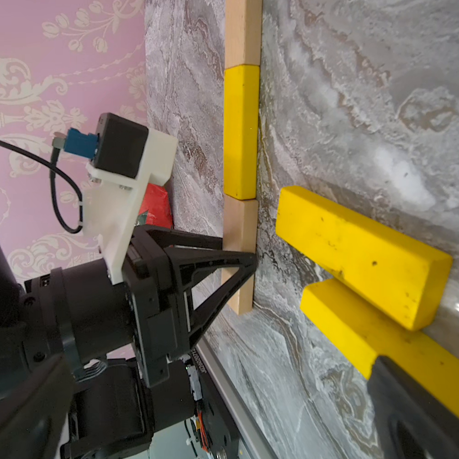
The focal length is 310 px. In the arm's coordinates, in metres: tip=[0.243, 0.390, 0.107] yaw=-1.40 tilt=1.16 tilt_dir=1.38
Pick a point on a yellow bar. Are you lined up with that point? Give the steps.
Yellow bar: pixel (241, 77)
Spot straight below the gripper: (389, 319)
Error right in the picture ≈ -0.119 m
Error up in the picture ≈ 0.113 m
Picture right, in the arm's axes = (cos(yaw), sin(yaw)) = (cos(-1.40), sin(-1.40)) = (0.170, -0.985)
Picture up, in the arm's axes = (-sin(yaw), cos(yaw)) = (0.985, 0.170)
Move = error right · picture right + error up · picture up = -0.119 · (0.170, -0.985) + 0.113 · (0.985, 0.170) = (0.091, 0.136) m
Target = tip + move = (0.243, 0.390) + (0.091, 0.136) = (0.334, 0.526) m
Length of the move = √(0.091² + 0.136²) = 0.164 m
Lined up (within 0.02 m)? 0.164 ≥ 0.02, so no
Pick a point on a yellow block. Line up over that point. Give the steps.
Yellow block: pixel (385, 264)
Spot straight below the gripper: (389, 319)
Error right in the picture ≈ -0.003 m
Error up in the picture ≈ 0.021 m
Picture right, in the arm's axes = (cos(yaw), sin(yaw)) = (cos(-1.40), sin(-1.40)) = (0.170, -0.985)
Picture up, in the arm's axes = (-sin(yaw), cos(yaw)) = (0.985, 0.170)
Move = error right · picture right + error up · picture up = -0.003 · (0.170, -0.985) + 0.021 · (0.985, 0.170) = (0.020, 0.007) m
Target = tip + move = (0.243, 0.390) + (0.020, 0.007) = (0.263, 0.397) m
Length of the move = √(0.020² + 0.007²) = 0.021 m
Lined up before moving (within 0.02 m)? 0.021 ≥ 0.02, so no
